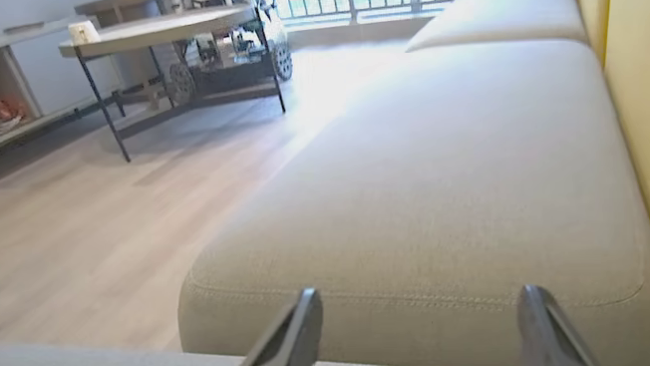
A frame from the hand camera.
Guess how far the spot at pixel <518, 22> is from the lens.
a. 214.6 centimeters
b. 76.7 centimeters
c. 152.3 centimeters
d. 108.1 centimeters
c
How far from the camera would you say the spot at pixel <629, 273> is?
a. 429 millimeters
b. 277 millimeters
a
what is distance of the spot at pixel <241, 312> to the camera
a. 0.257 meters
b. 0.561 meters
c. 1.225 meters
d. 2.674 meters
b
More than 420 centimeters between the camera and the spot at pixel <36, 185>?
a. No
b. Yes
a
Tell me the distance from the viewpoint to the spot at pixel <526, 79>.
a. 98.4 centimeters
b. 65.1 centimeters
a
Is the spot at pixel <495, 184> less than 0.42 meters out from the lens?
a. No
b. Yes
a
